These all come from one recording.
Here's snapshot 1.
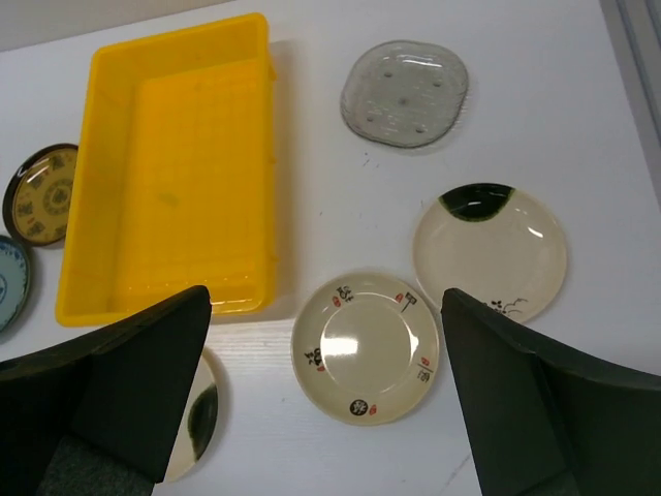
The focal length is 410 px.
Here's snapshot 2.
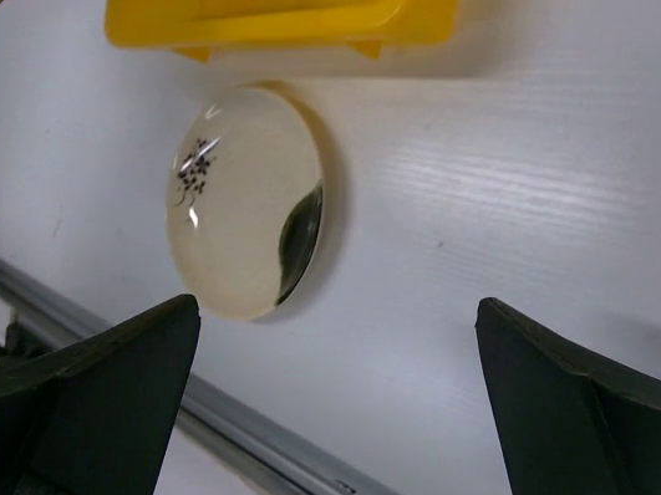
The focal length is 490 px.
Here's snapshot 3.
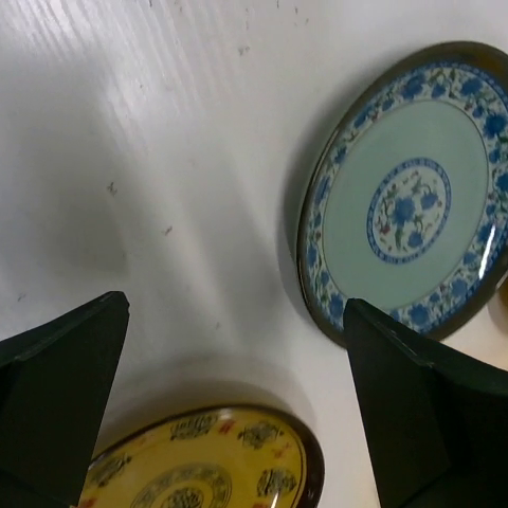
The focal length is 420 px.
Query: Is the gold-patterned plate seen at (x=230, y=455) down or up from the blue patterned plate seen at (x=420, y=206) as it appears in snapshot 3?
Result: down
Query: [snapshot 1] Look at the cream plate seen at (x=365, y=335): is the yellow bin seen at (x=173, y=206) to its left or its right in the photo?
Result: left
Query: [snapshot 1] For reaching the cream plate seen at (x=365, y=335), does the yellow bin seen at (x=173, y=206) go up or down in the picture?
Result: down
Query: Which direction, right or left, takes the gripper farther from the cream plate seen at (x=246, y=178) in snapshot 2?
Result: right
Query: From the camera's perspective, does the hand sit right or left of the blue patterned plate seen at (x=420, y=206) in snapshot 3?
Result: left
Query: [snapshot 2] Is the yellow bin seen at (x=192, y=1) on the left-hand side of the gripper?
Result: Yes.
